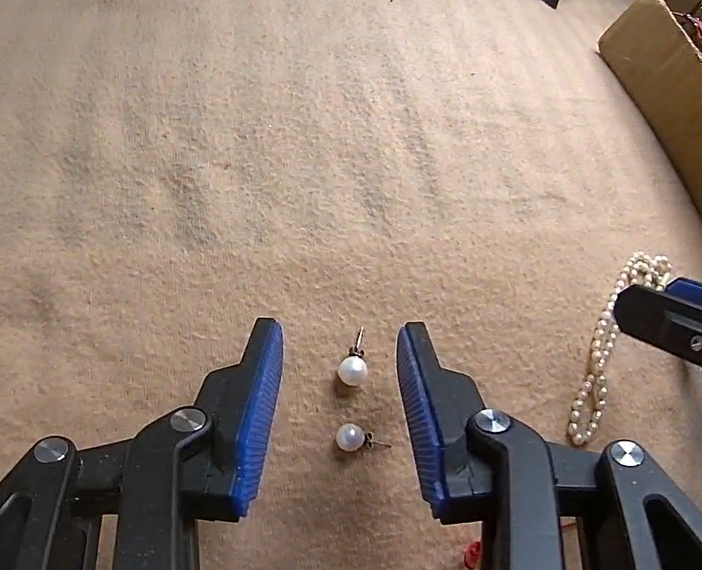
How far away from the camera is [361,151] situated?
16.6 cm

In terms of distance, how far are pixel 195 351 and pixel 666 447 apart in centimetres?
20.6

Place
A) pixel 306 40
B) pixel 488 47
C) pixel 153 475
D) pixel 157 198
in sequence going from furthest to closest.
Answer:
pixel 488 47, pixel 306 40, pixel 157 198, pixel 153 475

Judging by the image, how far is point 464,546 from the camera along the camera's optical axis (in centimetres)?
13.6

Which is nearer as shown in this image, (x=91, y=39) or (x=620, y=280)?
(x=91, y=39)

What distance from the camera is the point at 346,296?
149mm

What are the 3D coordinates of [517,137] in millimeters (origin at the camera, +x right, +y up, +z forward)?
(76, 65, 191)

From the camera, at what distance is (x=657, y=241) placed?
200 millimetres

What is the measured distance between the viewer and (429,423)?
3.37 inches

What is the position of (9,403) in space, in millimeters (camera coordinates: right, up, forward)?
(-103, -41, 108)

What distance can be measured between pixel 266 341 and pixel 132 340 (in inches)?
1.89

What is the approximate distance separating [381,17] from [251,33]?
0.216 feet

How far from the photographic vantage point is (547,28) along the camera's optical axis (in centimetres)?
23.1

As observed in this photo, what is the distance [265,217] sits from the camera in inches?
5.85

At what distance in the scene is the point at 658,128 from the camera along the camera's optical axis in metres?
0.222

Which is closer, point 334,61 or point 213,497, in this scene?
point 213,497

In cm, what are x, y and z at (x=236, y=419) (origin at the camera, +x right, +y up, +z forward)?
(-2.1, -2.6, 8.3)

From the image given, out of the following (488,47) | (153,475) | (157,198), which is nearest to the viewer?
(153,475)

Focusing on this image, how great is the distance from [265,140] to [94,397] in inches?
4.13

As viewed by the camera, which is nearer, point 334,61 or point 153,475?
point 153,475

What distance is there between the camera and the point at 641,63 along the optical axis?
0.693ft

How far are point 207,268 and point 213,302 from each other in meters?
0.011

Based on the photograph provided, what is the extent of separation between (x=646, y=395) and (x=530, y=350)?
7.2cm
